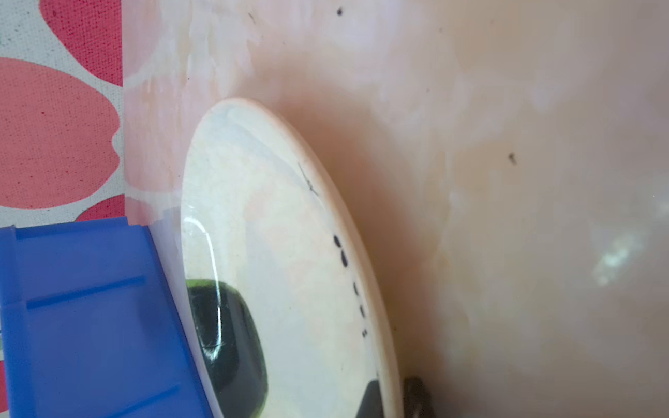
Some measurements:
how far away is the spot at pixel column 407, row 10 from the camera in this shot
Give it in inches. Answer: 3.0 in
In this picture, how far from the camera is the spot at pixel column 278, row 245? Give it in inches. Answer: 5.5 in
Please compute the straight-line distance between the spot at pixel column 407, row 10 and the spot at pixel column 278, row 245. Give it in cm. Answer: 9.1 cm
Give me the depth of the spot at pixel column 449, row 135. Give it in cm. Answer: 7.2 cm
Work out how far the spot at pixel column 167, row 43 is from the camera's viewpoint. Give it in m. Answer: 0.227 m
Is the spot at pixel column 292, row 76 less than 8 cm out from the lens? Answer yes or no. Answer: No
